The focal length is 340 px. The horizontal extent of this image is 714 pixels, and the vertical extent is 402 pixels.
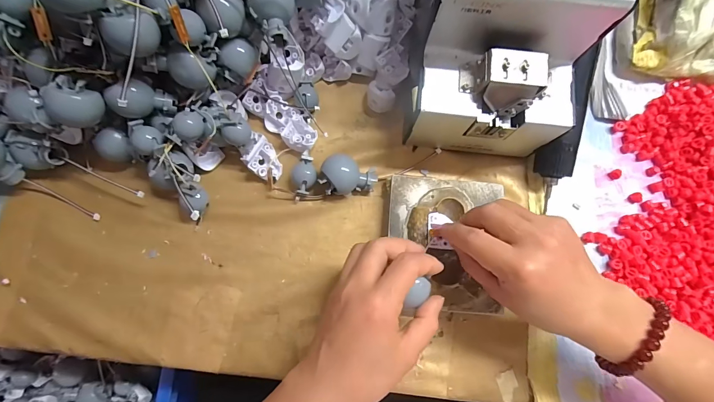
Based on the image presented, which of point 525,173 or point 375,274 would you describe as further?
point 525,173

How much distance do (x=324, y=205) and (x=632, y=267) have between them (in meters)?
0.290

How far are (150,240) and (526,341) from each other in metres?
0.355

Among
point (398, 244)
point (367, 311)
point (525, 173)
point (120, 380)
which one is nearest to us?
point (367, 311)

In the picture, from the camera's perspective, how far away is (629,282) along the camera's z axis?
0.313 m

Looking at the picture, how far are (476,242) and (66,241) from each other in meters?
0.363

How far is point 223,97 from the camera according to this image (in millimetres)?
330

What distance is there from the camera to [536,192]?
1.116 ft

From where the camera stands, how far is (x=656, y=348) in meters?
0.210

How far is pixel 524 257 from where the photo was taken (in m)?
0.214

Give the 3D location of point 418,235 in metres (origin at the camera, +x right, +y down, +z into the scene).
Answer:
(0.053, 0.030, 0.293)

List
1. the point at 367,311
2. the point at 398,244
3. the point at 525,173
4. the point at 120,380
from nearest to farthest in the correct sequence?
the point at 367,311 < the point at 398,244 < the point at 525,173 < the point at 120,380

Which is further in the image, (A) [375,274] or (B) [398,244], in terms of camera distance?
(B) [398,244]

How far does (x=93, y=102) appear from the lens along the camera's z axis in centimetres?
27.5

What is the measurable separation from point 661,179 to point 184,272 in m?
0.474

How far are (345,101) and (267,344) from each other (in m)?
0.247

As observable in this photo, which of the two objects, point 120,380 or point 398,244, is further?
point 120,380

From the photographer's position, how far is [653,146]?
0.350 meters

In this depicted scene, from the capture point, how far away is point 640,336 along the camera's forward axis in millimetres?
217

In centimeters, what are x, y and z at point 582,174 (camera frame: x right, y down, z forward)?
(23.0, -2.7, 34.9)

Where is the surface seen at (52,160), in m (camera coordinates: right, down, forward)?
(-0.272, -0.036, 0.305)

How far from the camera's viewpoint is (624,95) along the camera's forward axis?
0.360 metres

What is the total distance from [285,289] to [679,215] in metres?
0.384
